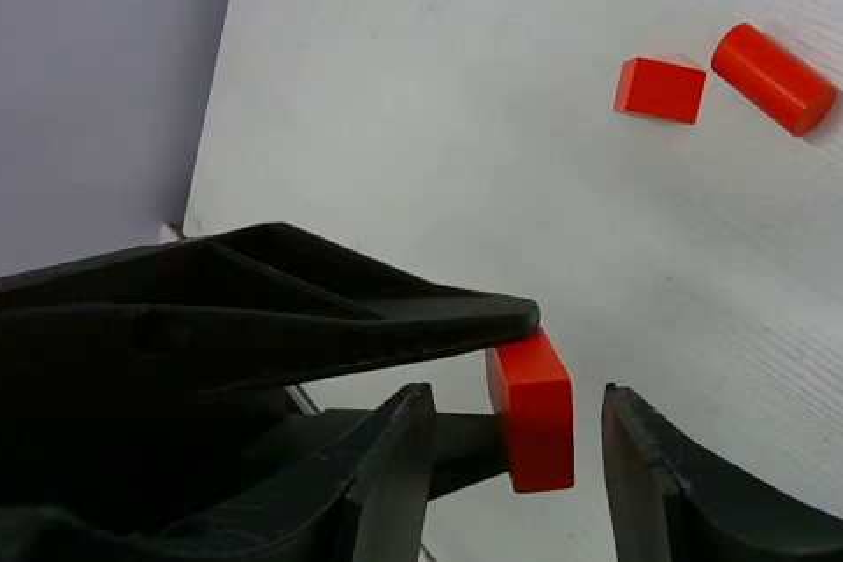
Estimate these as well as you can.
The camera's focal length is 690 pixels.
If the camera fired its flash, would the red cylinder at (770,76) catch less of that light than the small red block at (527,376)?
A: no B: yes
B
A list sorted from nearest to farthest from the camera puts the red cylinder at (770,76) before the small red block at (527,376). Is that order wrong or correct?
A: wrong B: correct
A
To blur out the red cylinder at (770,76) for privacy, which half of the image can stay sharp, left or right?
A: left B: right
A
For an observer opposite the camera and looking at it, does the small red block at (527,376) appear to the left of the red cylinder at (770,76)?
A: yes B: no
B
